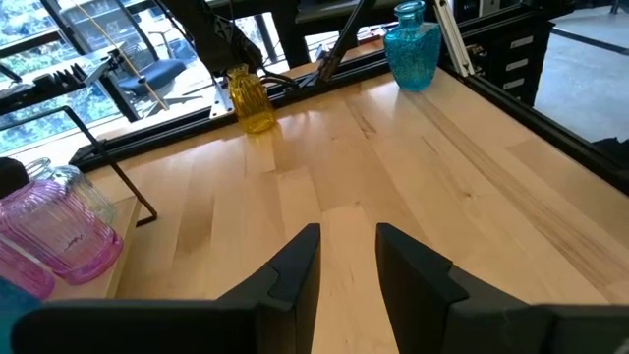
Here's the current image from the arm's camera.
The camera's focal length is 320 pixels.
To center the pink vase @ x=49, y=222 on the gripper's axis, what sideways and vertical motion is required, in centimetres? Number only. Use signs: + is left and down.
+25.4, +7.8
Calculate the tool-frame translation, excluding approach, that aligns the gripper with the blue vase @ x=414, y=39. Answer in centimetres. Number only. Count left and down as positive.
-13.3, -9.1
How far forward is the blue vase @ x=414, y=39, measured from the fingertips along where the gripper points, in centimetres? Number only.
42.0
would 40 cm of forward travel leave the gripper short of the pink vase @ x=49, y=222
No.
